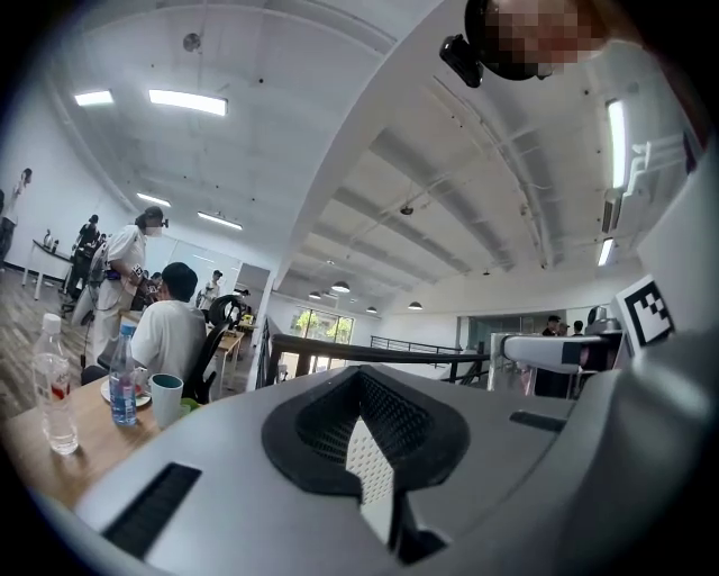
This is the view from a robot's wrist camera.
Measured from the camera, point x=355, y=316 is 686 centimetres away.
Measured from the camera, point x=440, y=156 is 198 centimetres away.
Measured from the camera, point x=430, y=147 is 189 centimetres away.
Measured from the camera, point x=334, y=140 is 84 centimetres away.
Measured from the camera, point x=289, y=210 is 396 centimetres away.
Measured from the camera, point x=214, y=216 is 309 centimetres away.
